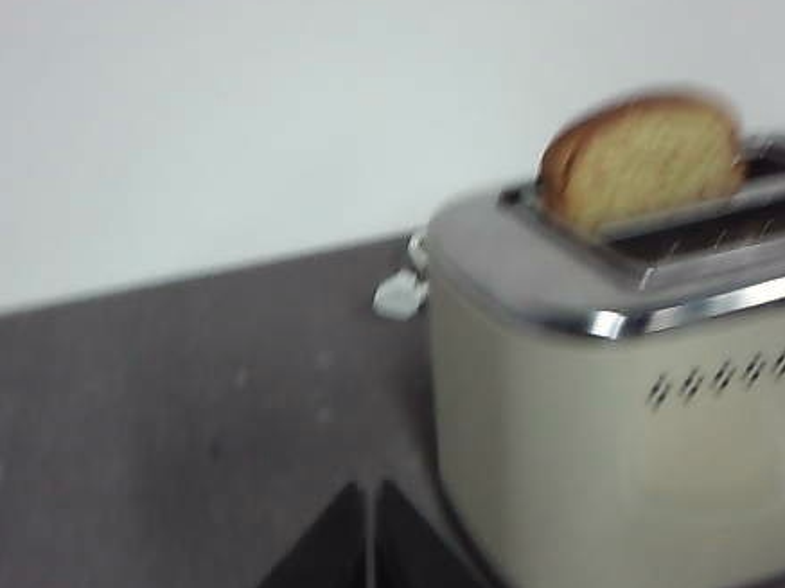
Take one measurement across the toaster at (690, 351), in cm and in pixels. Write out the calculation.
True size ≈ 17.5 cm
Opposite edges: (665, 217), (736, 586)
Size in the image = √((736 − 665)² + (586 − 217)²) = 376 px
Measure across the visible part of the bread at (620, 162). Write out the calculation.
True size ≈ 10.0 cm
Opposite edges: (541, 183), (737, 131)
Size in the image = √((737 − 541)² + (183 − 131)²) = 203 px
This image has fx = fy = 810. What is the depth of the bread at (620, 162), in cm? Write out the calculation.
Distance = focal length × true size ÷ size in the image = 810 × 10.0 ÷ 203 = 39.9 cm
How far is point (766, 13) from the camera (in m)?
0.850
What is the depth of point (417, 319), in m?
0.678
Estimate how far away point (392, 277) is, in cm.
69.7
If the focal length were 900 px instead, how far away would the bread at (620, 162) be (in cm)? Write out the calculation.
Distance = focal length × true size ÷ size in the image = 900 × 10.0 ÷ 203 = 44.3 cm
